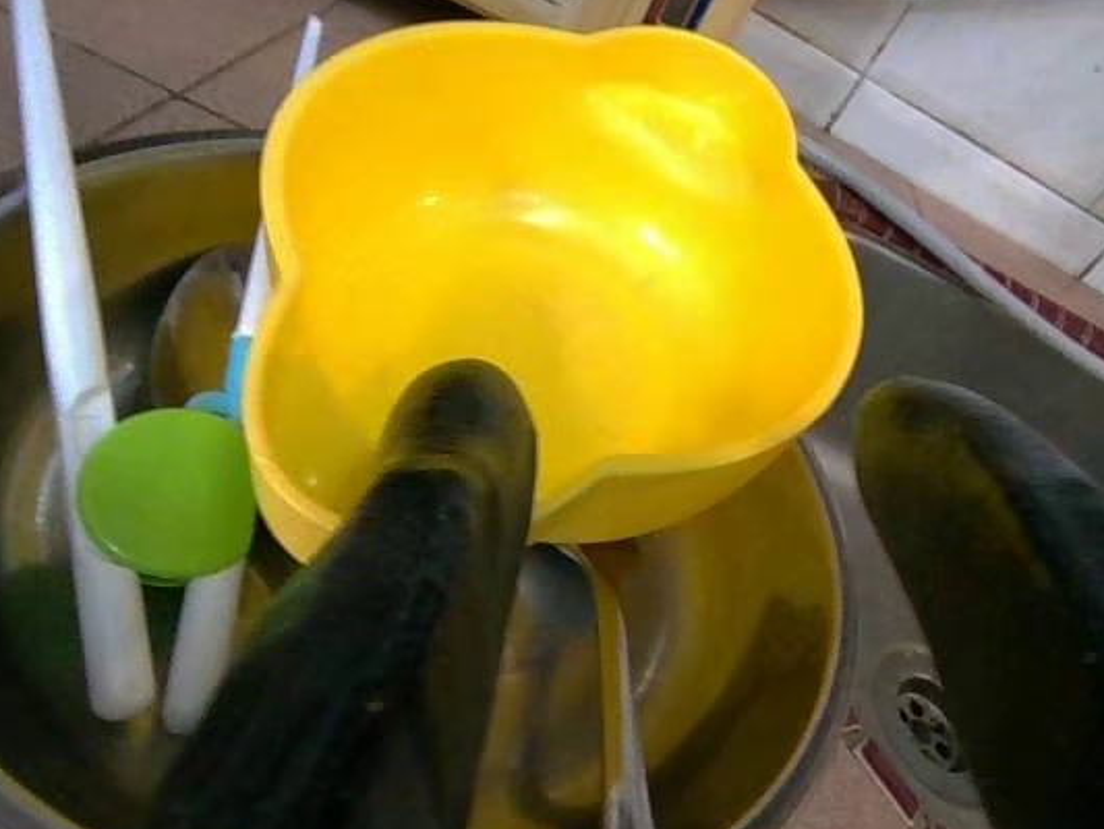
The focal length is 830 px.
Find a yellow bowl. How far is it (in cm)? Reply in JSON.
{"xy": [587, 212], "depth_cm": 19.9}
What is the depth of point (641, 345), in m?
0.189
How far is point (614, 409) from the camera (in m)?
0.180
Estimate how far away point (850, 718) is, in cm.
17.8
